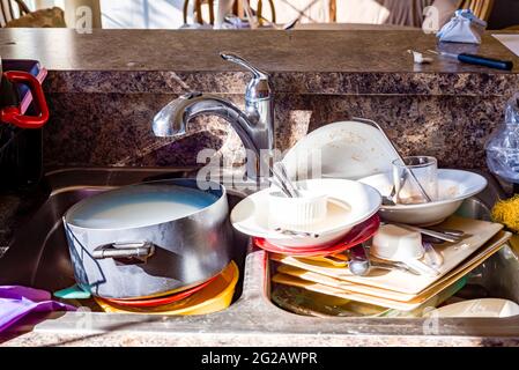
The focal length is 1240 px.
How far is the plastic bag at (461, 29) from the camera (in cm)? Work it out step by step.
Endpoints: (441, 27), (485, 27)
Real size ~ 8.3 cm
Size in pixels = 485 - 441 = 44 px
Distance = focal length * real size / size in pixels = 1240 * 8.3 / 44 = 233.9 cm
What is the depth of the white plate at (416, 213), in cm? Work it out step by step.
Endpoints: (376, 188), (487, 180)
Real size ~ 17.8 cm
Size in pixels = sqrt((487 - 376)**2 + (188 - 180)**2) = 111 px
Distance = focal length * real size / size in pixels = 1240 * 17.8 / 111 = 198.8 cm
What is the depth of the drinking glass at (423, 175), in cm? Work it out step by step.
Endpoints: (413, 155), (413, 203)
Real size ~ 7.6 cm
Size in pixels = 203 - 155 = 48 px
Distance = focal length * real size / size in pixels = 1240 * 7.6 / 48 = 196.3 cm
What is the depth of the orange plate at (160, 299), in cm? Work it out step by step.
Endpoints: (96, 300), (218, 277)
Real size ~ 18.6 cm
Size in pixels = sqrt((218 - 96)**2 + (300 - 277)**2) = 124 px
Distance = focal length * real size / size in pixels = 1240 * 18.6 / 124 = 186.0 cm
